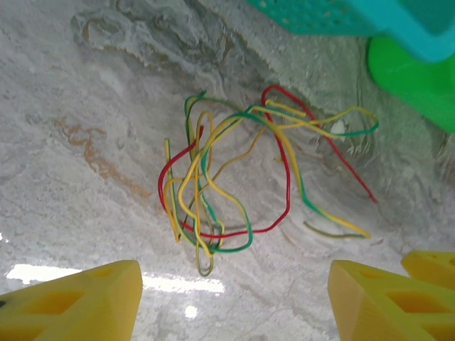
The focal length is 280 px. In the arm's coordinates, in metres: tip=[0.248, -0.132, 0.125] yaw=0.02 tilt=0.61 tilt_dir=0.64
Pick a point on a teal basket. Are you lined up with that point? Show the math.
Teal basket: pixel (431, 35)
Going straight down, the gripper lands at: (153, 206)
Offset right in the picture: about 0.117 m
Offset up in the picture: about 0.098 m
Picture right, in the arm's axes = (cos(yaw), sin(yaw)) = (cos(0.02), sin(0.02)) = (1.000, 0.020)
Picture up, in the arm's axes = (-sin(yaw), cos(yaw)) = (-0.020, 1.000)
Move = offset right * picture right + offset up * picture up = 0.117 * (1.000, 0.020) + 0.098 * (-0.020, 1.000) = (0.115, 0.100) m
New position = tip + move = (0.248, -0.132) + (0.115, 0.100) = (0.363, -0.032) m
Distance to move = sqrt(0.115^2 + 0.100^2) = 0.152 m
Lined up (within 0.02 m)? 0.152 >= 0.02, so no
